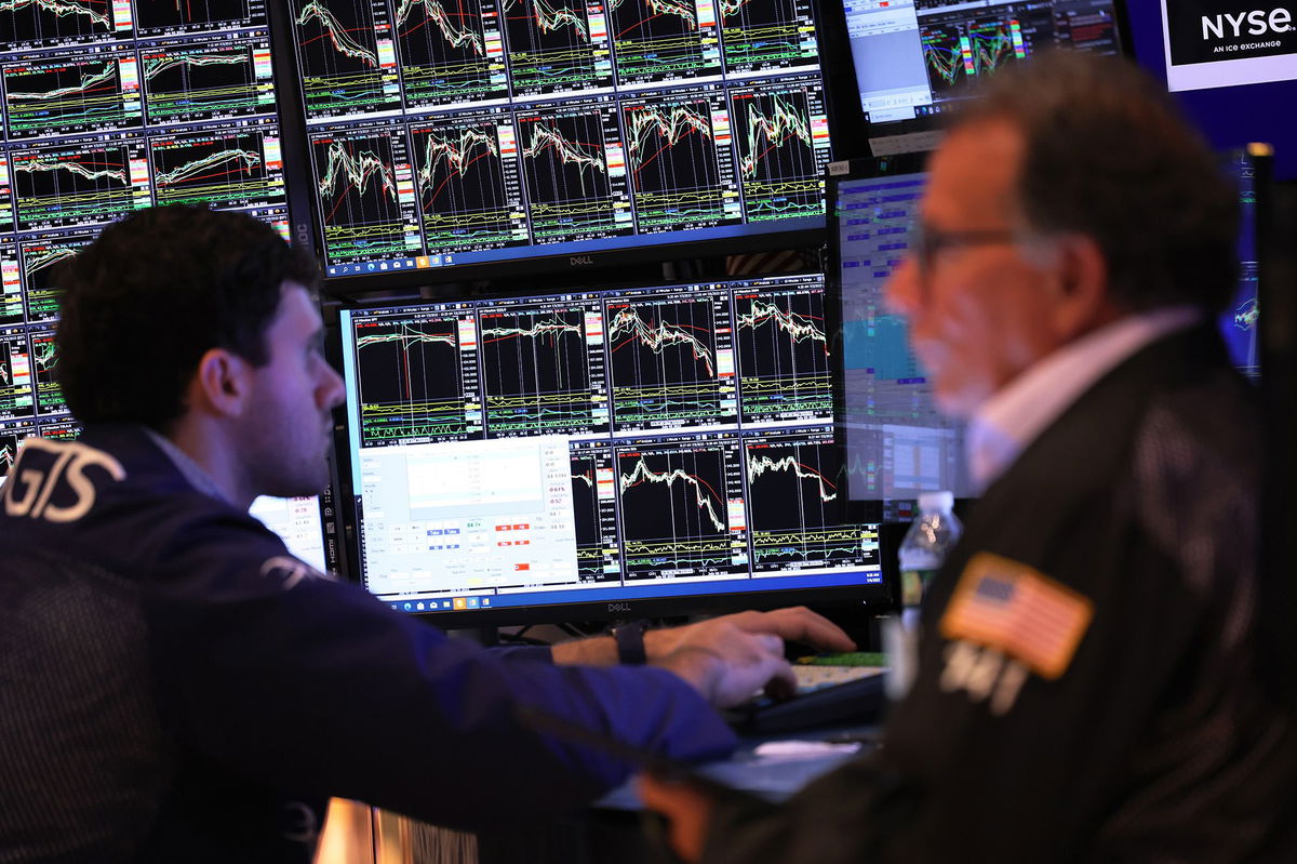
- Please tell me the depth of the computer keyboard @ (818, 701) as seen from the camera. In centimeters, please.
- Roughly 204.0 cm.
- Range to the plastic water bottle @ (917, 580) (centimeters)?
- The plastic water bottle @ (917, 580) sits about 244.5 cm away.
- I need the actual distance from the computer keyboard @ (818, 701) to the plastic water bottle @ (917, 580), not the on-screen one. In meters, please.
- That's roughly 0.438 m.
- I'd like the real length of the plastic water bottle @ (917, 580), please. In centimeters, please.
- Probably 23.6 cm.
